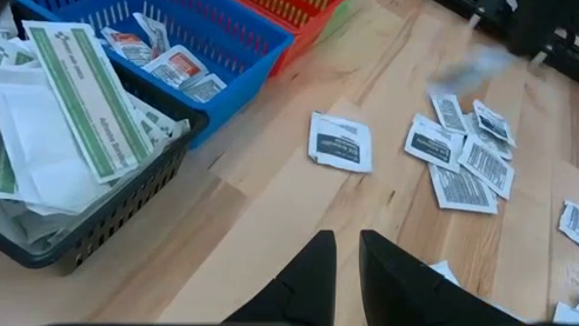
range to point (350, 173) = 294 mm
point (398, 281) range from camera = 71 mm
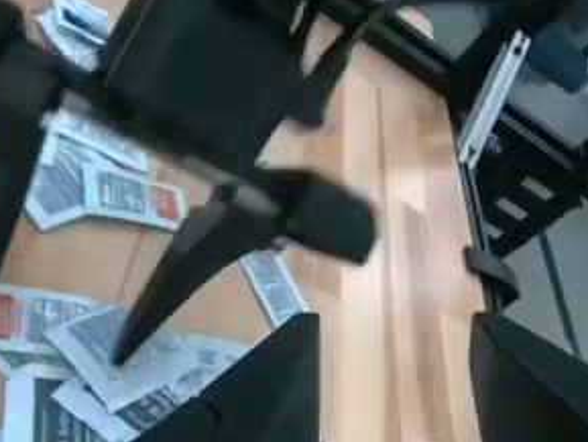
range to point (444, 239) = 537 mm
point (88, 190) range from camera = 345 mm
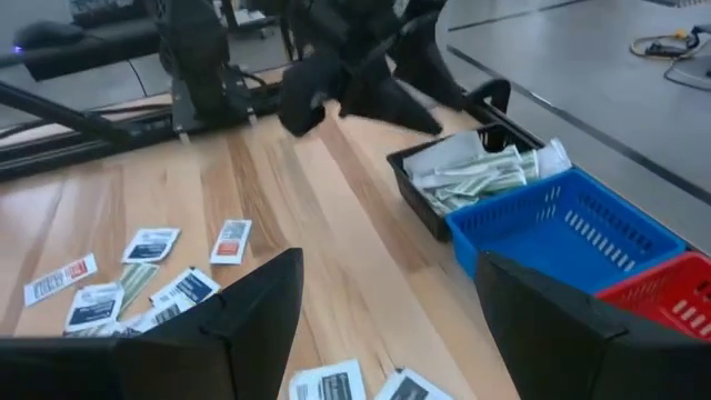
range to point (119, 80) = 806 mm
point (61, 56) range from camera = 719 mm
